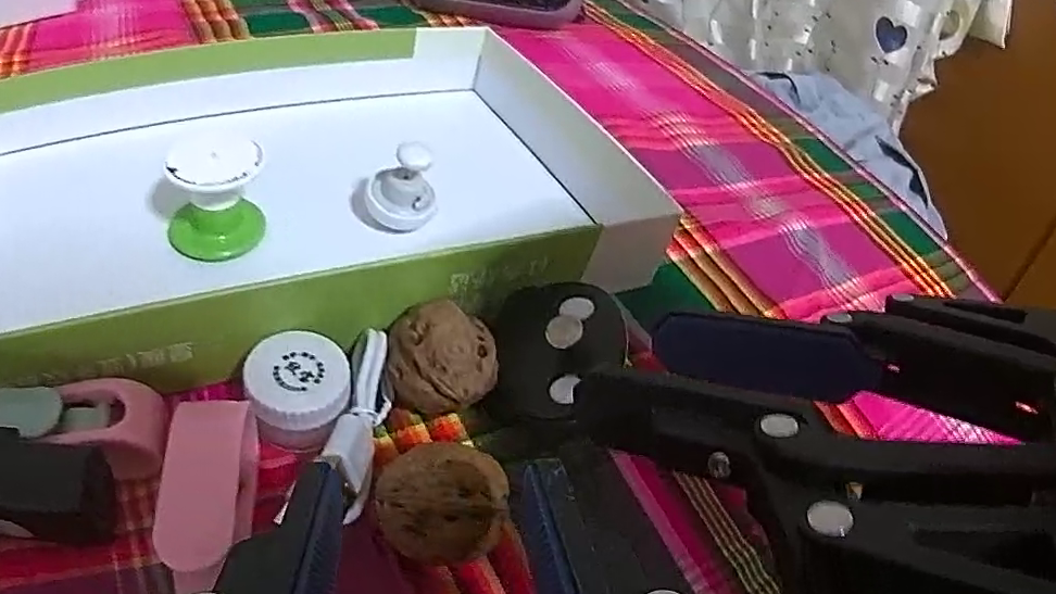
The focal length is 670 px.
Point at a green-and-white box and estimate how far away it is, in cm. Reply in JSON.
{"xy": [234, 320], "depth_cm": 16.2}
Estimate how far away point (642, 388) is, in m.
0.130
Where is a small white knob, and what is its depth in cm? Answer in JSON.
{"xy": [401, 191], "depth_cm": 22.7}
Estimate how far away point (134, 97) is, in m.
0.250
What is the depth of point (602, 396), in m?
0.138
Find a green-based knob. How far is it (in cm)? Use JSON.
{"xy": [213, 198], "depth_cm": 20.4}
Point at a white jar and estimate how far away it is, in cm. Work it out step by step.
Position in the image: (297, 380)
Edge pixels: (296, 330), (296, 449)
Size in the image = 449 - 330 = 119 px
True size ≈ 3.0 cm
Distance = focal length · true size / size in the image = 670 · 3.0 / 119 = 16.9 cm
